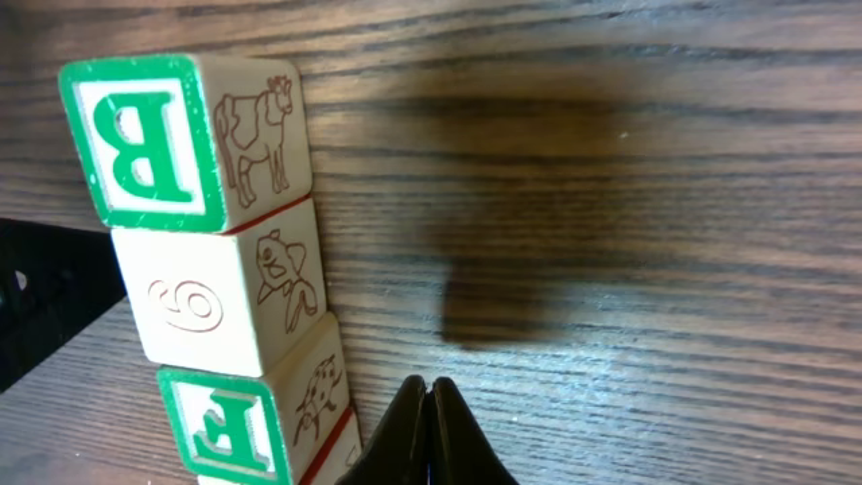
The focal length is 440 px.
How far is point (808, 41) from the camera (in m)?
0.07
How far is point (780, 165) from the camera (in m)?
0.08
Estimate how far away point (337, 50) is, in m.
0.09
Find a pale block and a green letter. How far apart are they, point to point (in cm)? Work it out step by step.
Pale block: pixel (225, 291), depth ≈ 8.2 cm
Green letter: pixel (148, 101), depth ≈ 7.1 cm
Gap in the image plane ≈ 3.3 cm
Depth gap = 8.2 - 7.1 = 1.1 cm
Distance = sqrt(gap in the image plane^2 + depth gap^2) = sqrt(3.3^2 + 1.1^2) = 3.5 cm
